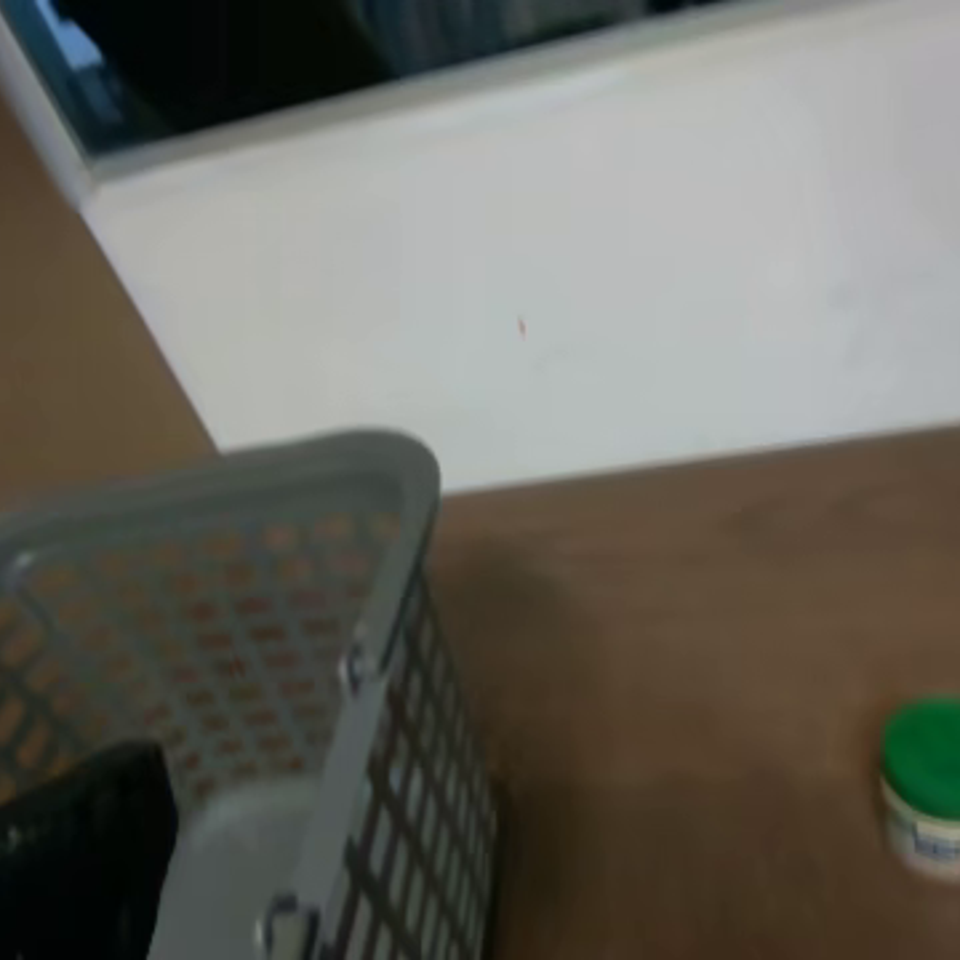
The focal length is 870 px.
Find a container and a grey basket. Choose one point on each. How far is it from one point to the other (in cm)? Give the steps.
Container: pixel (948, 758), depth ≈ 44.4 cm
Grey basket: pixel (188, 612), depth ≈ 50.8 cm
Offset across the image ≈ 42.5 cm
Depth offset = 50.8 - 44.4 = 6.4 cm
Total distance = sqrt(offset across the image^2 + depth offset^2) = sqrt(42.5^2 + 6.4^2) = 43.0 cm
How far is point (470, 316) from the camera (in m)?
0.764
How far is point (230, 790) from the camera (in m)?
0.609
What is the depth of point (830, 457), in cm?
78.7
